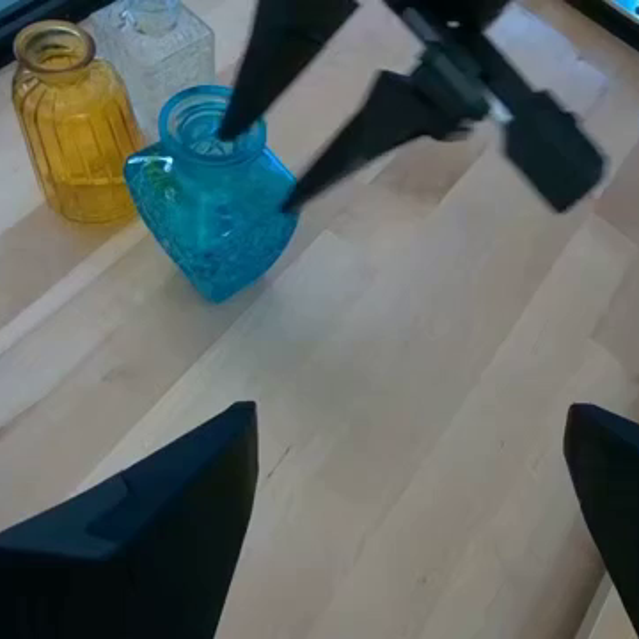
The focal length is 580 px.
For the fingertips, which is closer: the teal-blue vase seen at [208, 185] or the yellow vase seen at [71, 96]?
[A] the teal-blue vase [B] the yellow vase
A
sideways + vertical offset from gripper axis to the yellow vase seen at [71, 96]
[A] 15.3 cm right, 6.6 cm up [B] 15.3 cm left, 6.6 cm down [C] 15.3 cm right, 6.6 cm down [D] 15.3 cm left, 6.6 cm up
D
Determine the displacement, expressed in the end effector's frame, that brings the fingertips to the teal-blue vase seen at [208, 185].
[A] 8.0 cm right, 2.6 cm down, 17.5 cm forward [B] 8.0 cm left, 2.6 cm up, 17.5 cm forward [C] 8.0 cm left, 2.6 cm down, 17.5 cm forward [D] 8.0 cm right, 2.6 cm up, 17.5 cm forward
B
